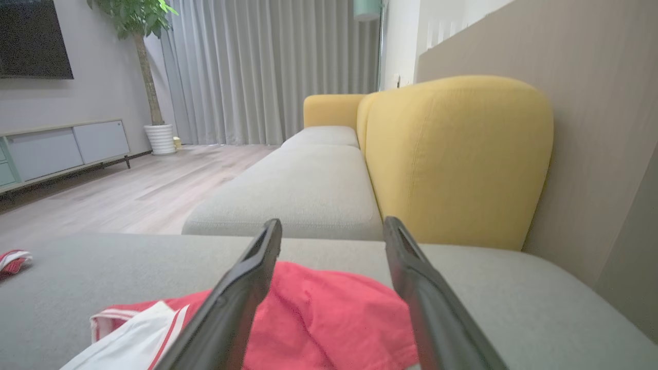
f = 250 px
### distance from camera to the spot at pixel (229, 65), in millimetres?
Around 3507 millimetres.

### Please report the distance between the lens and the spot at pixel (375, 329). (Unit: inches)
Looks like 9.8 inches.

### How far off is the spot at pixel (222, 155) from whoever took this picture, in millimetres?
Close to 3134 millimetres.

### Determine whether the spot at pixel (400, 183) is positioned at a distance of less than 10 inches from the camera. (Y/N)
N.

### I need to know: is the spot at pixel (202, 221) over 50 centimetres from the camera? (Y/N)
Y.

